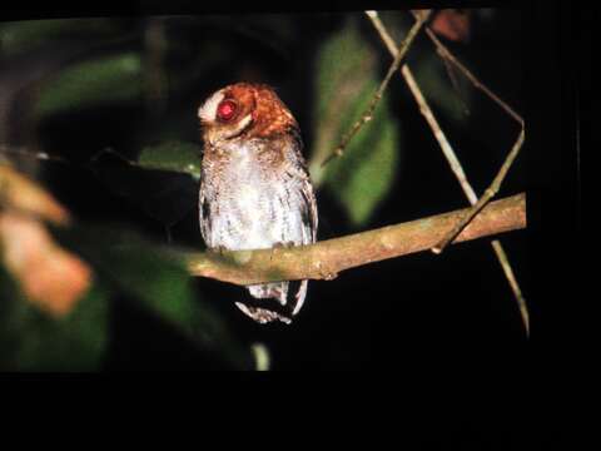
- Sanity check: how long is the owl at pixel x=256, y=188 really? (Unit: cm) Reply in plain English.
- I make the owl at pixel x=256, y=188 about 19.5 centimetres.
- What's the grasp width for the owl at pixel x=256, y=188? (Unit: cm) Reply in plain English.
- I'd put it at 8.9 centimetres.
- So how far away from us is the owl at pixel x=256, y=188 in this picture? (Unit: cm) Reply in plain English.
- Its depth is about 77.1 centimetres.
